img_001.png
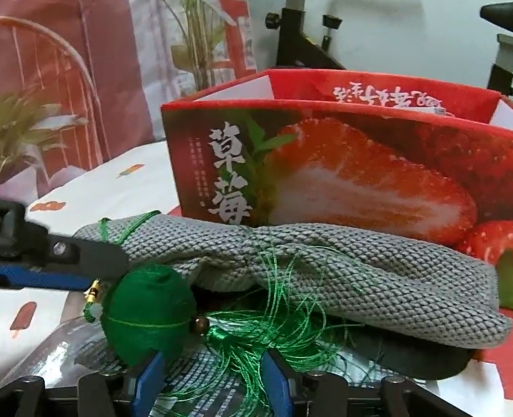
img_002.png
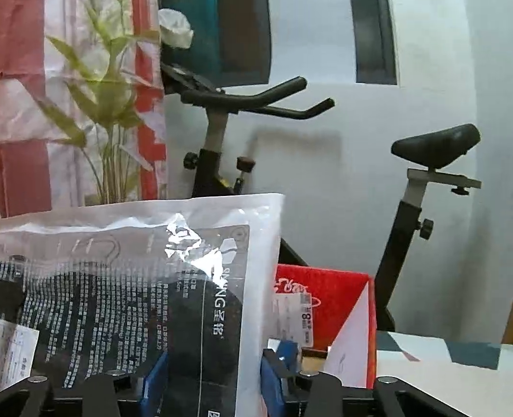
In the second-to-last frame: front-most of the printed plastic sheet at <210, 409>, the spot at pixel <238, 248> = the printed plastic sheet at <210, 409>
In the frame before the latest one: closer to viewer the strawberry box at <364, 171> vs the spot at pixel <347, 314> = the spot at pixel <347, 314>
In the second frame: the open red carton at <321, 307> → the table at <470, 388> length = 0.238 meters
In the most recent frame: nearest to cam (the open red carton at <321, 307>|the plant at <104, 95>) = the open red carton
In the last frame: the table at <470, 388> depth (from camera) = 0.364 meters
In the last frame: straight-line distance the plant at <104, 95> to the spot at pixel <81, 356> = 0.742 meters
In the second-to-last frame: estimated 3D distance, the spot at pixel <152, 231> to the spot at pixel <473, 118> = 0.379 meters
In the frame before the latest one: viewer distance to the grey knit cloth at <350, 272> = 0.179 meters
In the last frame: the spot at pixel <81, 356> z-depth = 0.147 meters
